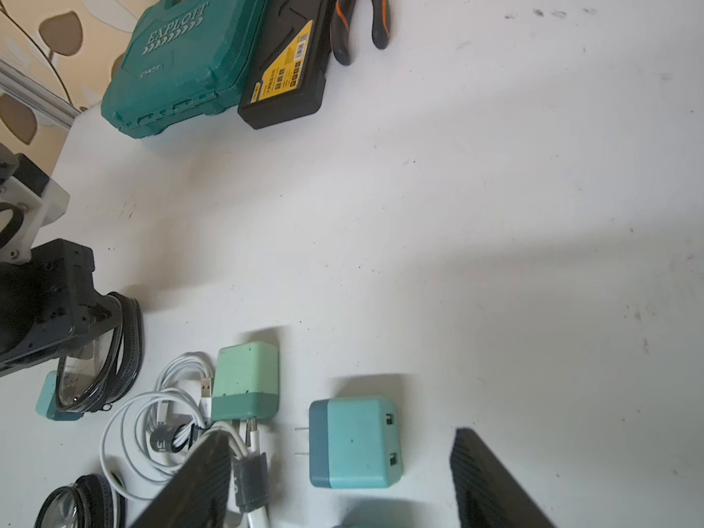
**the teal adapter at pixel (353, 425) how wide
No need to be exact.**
Roughly 5 cm

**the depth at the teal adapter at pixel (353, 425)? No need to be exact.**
Roughly 18 cm

